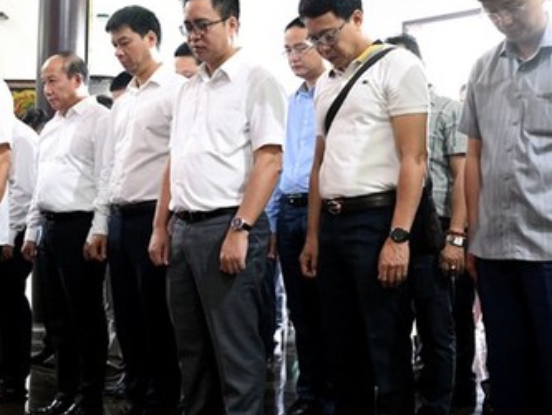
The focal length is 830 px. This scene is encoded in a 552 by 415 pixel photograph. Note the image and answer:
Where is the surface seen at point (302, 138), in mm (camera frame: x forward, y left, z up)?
(3355, -105, 277)

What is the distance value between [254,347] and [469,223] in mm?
713

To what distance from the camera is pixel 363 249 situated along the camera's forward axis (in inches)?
82.7

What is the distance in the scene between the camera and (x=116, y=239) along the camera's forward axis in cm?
281

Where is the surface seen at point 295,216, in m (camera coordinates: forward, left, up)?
(3.13, -0.07, -0.03)

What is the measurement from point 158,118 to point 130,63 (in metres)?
0.27

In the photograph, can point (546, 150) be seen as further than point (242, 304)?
No

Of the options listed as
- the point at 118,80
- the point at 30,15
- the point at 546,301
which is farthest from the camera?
the point at 30,15

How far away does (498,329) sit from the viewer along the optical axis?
2014 millimetres

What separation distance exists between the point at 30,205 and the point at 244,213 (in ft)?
4.84

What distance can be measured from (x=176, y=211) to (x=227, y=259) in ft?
0.82

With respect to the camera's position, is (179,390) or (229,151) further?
(179,390)

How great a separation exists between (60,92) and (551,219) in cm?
204

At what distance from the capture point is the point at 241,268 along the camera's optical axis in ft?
7.63

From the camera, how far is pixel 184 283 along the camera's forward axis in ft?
8.06

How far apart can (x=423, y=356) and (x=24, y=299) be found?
1.82 metres

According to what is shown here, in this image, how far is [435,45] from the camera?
7776 mm

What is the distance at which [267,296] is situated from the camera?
274cm

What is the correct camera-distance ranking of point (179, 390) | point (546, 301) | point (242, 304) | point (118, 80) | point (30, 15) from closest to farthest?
point (546, 301) < point (242, 304) < point (179, 390) < point (118, 80) < point (30, 15)

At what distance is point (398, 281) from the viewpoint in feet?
6.73

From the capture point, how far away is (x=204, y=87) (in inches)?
97.3

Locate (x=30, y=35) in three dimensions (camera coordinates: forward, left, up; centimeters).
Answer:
(807, 241, 168)

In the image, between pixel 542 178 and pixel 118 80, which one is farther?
pixel 118 80
